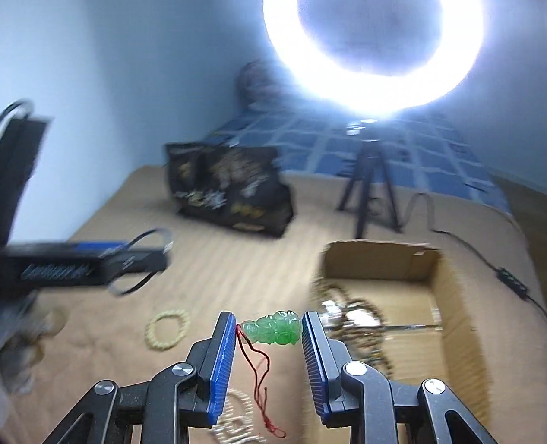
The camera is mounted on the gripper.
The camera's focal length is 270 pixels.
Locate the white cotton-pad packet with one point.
Not visible.
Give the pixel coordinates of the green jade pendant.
(273, 331)
